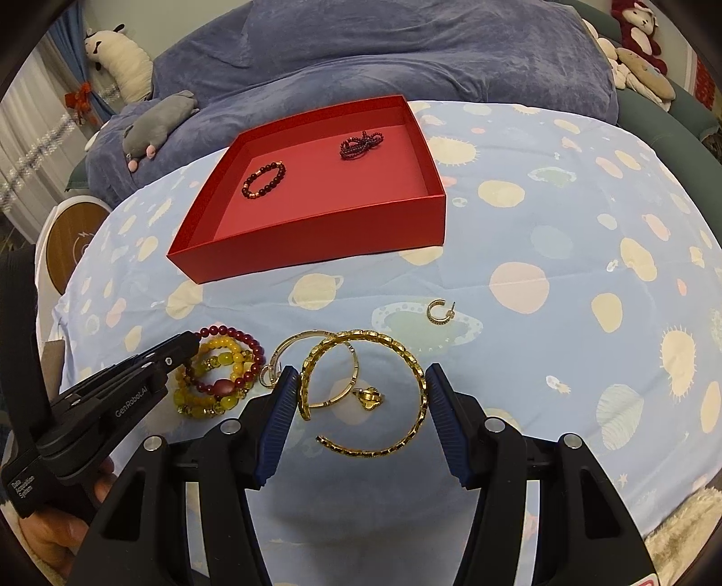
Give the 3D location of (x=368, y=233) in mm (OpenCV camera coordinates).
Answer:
(4, -51, 198)

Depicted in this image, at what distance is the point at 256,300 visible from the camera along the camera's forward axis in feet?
0.720

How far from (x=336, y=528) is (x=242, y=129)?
0.993 meters

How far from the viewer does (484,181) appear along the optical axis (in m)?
0.241

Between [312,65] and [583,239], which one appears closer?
[583,239]

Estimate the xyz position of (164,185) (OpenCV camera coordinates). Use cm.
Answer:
(-40.3, -24.1, 42.7)

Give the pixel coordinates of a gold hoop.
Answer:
[409, 361]

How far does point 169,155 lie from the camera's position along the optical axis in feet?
2.492

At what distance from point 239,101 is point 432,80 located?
717mm

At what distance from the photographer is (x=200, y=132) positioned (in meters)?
0.735

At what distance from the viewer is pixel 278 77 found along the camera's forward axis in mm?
867

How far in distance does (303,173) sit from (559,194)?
0.943 feet

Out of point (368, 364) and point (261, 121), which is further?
point (261, 121)

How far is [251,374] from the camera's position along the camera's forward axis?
18.2cm

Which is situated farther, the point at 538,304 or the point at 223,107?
the point at 223,107

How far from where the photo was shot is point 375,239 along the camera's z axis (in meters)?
0.204

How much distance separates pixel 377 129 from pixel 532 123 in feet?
0.779

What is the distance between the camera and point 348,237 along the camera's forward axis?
201mm
